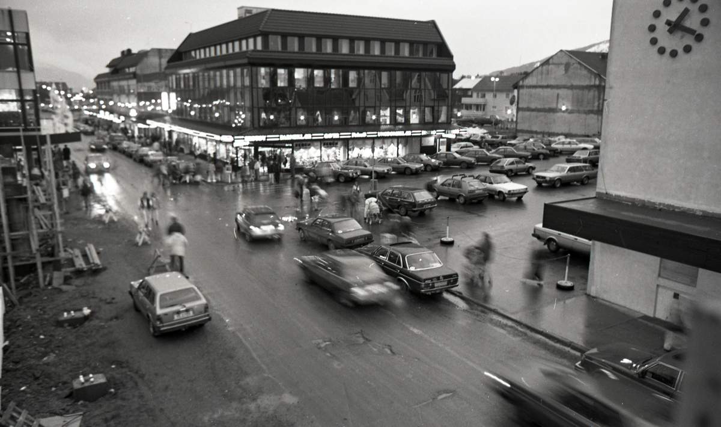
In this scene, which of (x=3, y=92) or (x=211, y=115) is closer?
(x=3, y=92)

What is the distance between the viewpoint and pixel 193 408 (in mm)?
10109

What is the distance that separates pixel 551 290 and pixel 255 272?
379 inches

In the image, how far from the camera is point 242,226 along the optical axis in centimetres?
2283

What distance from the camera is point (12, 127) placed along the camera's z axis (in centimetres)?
3200

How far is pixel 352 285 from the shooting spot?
15.0 meters

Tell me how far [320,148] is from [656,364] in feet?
132

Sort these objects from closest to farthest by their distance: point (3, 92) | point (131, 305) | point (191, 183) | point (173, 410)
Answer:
point (173, 410)
point (131, 305)
point (3, 92)
point (191, 183)

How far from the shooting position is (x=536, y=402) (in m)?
9.01

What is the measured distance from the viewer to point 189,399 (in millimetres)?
10445

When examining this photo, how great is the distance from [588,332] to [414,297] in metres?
4.94

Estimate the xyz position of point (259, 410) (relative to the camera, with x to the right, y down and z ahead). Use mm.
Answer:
(-1886, 3666, 10016)

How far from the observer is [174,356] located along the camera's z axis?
1230cm

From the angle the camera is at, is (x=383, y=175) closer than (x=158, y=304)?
No

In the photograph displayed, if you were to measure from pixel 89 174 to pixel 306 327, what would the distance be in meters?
35.8

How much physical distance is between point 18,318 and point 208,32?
5231 cm

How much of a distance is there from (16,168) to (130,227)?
524 cm

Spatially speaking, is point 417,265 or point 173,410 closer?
point 173,410

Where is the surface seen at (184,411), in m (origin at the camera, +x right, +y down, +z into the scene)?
(-3.28, 3.69, 10.02)

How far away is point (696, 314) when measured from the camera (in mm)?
1131

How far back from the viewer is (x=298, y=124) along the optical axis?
154ft

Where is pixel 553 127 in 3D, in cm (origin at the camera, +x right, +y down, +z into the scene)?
(2394, -1061, 6662)

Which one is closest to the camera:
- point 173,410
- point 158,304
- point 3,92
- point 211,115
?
point 173,410
